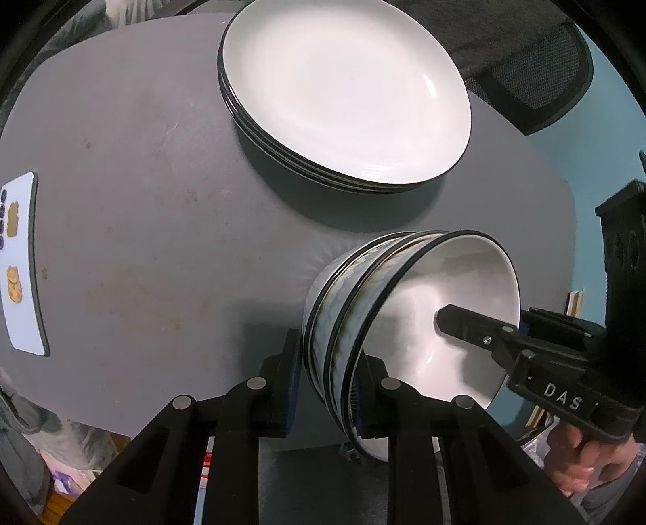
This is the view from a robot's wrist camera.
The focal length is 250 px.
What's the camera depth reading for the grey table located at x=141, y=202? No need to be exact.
Roughly 12 centimetres
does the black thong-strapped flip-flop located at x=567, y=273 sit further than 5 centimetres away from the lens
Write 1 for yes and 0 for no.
Not in view
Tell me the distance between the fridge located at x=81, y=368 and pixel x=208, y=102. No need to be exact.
Not in this picture
